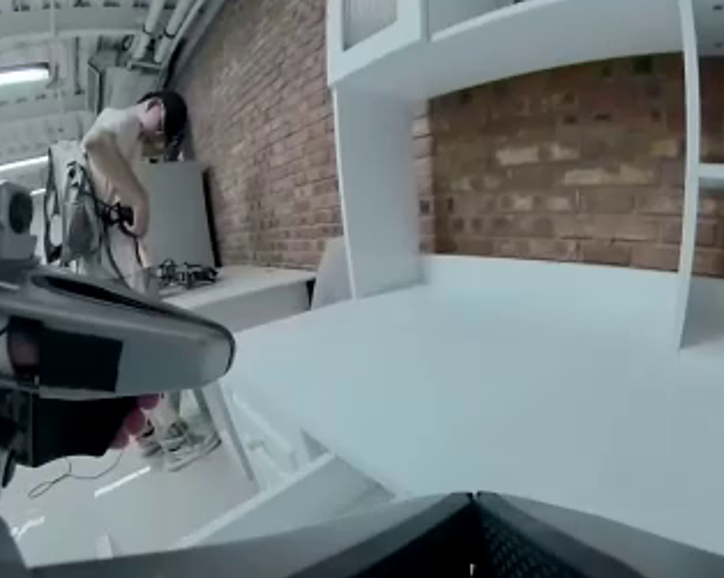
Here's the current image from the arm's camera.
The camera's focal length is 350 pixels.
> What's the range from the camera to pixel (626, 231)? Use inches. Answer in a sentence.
From the viewpoint of this photo, pixel (626, 231) is 23.4 inches away.
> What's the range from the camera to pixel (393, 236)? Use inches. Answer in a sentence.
From the viewpoint of this photo, pixel (393, 236) is 36.8 inches away.
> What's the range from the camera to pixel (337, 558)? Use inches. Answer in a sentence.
From the viewpoint of this photo, pixel (337, 558) is 2.4 inches away.
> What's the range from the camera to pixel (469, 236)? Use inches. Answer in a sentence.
From the viewpoint of this photo, pixel (469, 236) is 36.9 inches away.
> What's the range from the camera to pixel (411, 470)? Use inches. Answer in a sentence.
From the viewpoint of this photo, pixel (411, 470) is 10.2 inches away.
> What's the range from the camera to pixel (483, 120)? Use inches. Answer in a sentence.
From the viewpoint of this photo, pixel (483, 120) is 32.7 inches away.
